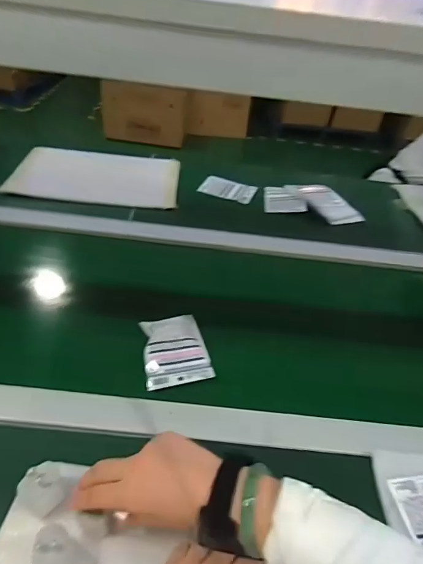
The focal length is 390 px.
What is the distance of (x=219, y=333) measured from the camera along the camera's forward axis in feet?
4.360

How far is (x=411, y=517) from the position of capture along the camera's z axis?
459 millimetres

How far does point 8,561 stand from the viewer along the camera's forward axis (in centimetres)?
37.9

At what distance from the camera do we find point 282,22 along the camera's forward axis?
123.0 centimetres

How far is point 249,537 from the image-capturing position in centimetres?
30.9

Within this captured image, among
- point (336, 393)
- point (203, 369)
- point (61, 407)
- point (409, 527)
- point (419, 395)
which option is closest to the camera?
point (409, 527)

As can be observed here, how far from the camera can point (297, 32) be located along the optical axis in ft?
4.075

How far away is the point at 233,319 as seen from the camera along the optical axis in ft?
4.365

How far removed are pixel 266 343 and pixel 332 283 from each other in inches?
11.33

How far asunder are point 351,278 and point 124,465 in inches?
38.94

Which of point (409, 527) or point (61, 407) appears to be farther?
point (61, 407)

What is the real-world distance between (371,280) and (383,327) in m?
0.139

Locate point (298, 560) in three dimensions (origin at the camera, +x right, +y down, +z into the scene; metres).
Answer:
(0.065, 0.208, 0.294)

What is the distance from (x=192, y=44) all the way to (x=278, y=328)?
0.997 metres

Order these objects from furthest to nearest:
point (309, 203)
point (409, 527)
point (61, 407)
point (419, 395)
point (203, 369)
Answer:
point (419, 395)
point (309, 203)
point (203, 369)
point (61, 407)
point (409, 527)

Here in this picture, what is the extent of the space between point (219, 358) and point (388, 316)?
21.26 inches

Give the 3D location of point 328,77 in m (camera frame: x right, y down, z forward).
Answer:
(0.385, -0.672, 1.317)

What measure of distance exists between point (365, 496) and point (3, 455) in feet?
1.494

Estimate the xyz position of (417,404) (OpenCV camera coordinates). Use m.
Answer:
(0.561, 0.334, 1.088)

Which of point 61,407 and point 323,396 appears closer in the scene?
point 61,407

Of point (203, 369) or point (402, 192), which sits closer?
point (203, 369)

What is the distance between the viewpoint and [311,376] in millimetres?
1257

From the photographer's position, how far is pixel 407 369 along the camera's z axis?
3.636 ft
